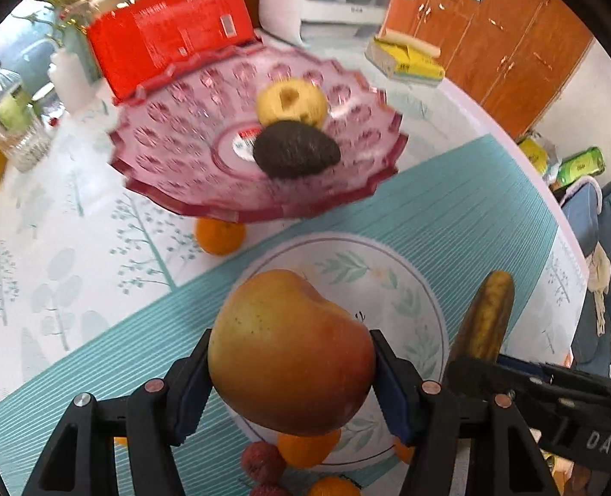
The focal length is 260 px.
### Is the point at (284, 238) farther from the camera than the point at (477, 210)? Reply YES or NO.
NO

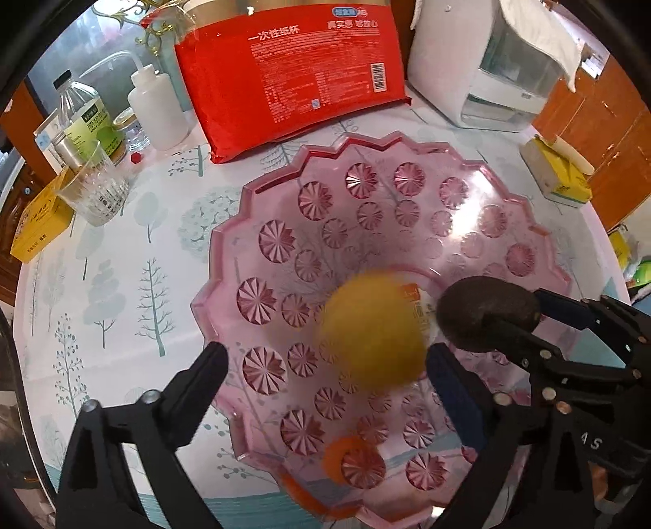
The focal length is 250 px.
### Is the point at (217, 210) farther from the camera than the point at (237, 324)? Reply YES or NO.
YES

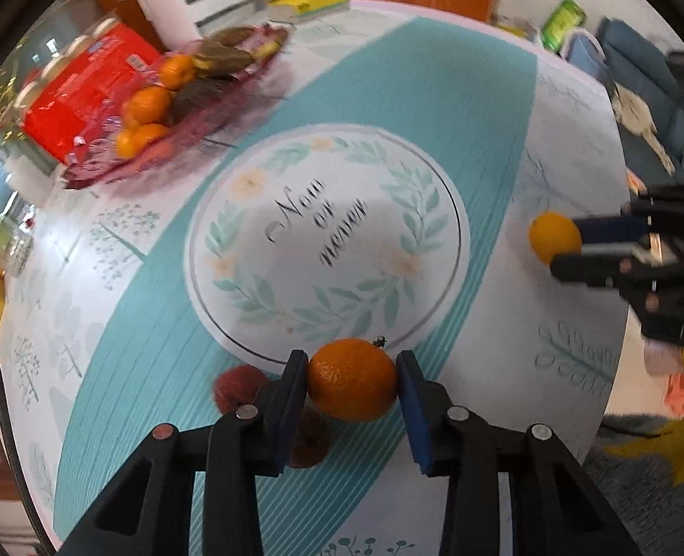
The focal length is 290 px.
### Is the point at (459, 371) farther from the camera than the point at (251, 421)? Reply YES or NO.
YES

